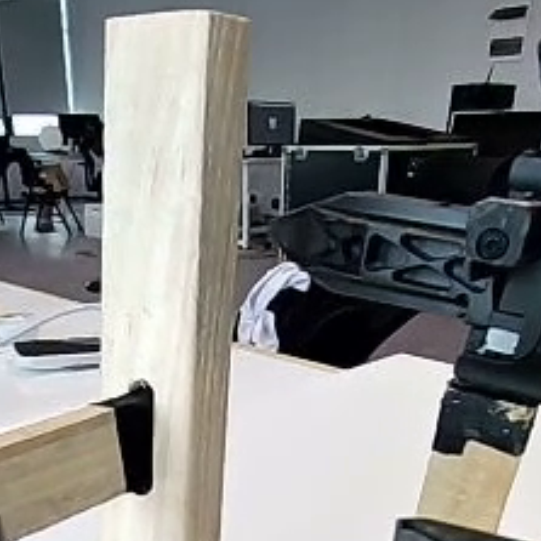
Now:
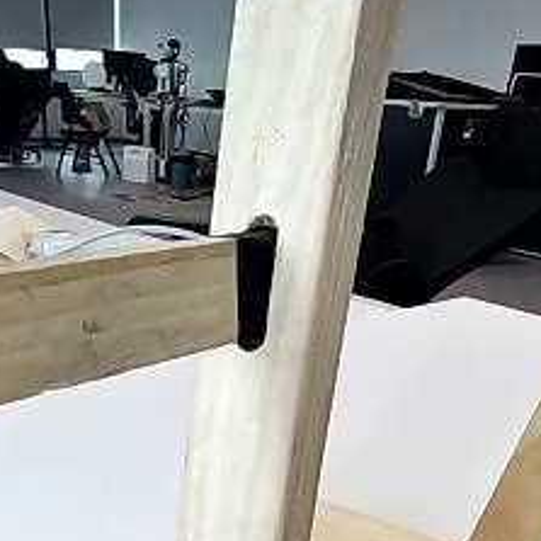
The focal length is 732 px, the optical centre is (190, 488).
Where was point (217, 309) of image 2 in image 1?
[103, 469]
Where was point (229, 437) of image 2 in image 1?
out of view
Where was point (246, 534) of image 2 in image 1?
out of view
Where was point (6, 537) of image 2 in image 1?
out of view
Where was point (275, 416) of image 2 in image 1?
out of view
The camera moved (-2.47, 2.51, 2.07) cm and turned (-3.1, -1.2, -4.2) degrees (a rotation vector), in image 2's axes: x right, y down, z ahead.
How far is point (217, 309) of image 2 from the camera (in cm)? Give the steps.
In image 1: (103, 469)
Lens distortion: small
With the camera's turn undone = (103, 469) rotated by (3.1, 1.2, 4.2) degrees = (121, 424)
Shift in y = 424 − 309 = 115 px
Pixels from centre = 424 − 488 = -64 px
Depth = (focal length × move down − pixels from centre × move ahead) / shift = (732 × 2.51 − (-64) × 2.07) / 115 = (1837.32 − (-132.48)) / 115 = 1969.8 / 115 = 17.1 cm
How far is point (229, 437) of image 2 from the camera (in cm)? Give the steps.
In image 1: out of view, so can't triangulate
Estimated depth ≈ 19.4 cm
